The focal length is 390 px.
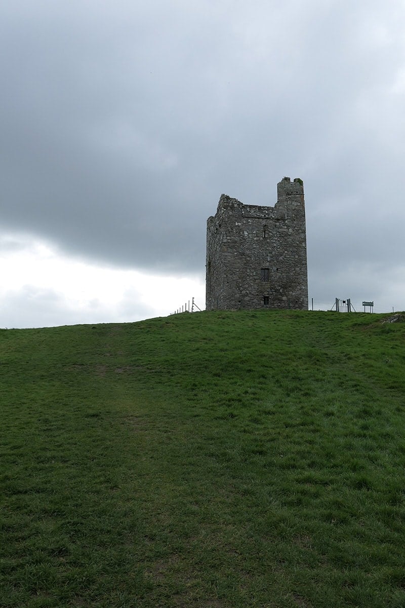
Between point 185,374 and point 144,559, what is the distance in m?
12.6

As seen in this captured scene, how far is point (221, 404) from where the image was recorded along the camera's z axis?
559 inches

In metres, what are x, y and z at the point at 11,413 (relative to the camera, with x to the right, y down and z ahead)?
(-6.53, 3.73, 13.31)

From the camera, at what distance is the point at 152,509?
7273 mm

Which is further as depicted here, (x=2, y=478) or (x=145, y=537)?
(x=2, y=478)

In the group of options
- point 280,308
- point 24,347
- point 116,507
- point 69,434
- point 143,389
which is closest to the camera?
point 116,507

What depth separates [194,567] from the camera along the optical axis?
5.79 m

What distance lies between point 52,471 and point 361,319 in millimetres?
25673

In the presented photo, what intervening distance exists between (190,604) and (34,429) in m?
8.03

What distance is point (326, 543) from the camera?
645 centimetres

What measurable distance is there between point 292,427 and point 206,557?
6.41 meters

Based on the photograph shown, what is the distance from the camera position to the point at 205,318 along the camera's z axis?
32562mm

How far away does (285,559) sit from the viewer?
606 cm

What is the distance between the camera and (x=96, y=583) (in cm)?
541

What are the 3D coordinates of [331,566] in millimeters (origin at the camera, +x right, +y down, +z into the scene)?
(1964, 3986, 5918)

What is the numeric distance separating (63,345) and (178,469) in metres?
19.3

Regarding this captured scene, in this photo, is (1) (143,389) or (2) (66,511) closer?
(2) (66,511)

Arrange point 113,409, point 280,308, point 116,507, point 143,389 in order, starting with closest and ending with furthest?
point 116,507
point 113,409
point 143,389
point 280,308

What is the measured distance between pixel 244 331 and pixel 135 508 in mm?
20216

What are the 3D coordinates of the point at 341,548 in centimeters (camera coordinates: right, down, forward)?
(224, 394, 628)

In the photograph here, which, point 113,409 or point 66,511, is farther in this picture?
point 113,409

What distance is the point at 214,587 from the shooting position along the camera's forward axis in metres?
5.38

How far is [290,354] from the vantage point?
68.0 ft
